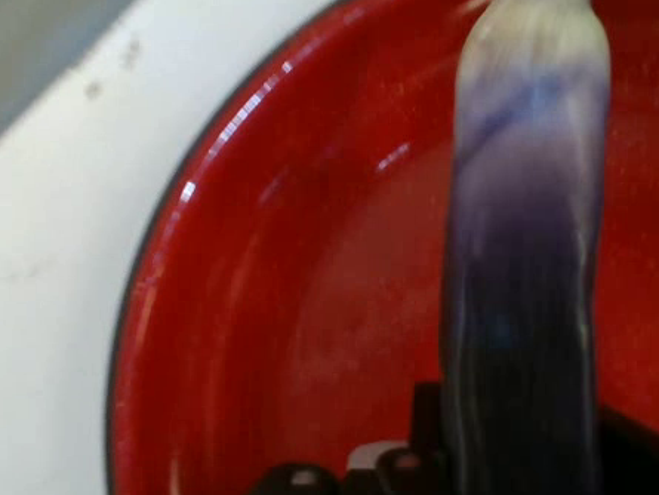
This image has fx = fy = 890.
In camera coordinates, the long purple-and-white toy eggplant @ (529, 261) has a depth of 15.1 centimetres.
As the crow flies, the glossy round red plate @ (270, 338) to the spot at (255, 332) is 0.4 centimetres.
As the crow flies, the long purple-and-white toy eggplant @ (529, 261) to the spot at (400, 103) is 10.8 centimetres.
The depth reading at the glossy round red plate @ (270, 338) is 24.7 centimetres.
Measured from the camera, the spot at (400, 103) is 24.9 centimetres away.
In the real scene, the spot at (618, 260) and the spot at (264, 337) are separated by 9.7 centimetres, point to point.
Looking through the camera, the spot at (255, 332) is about 24.7 centimetres away.
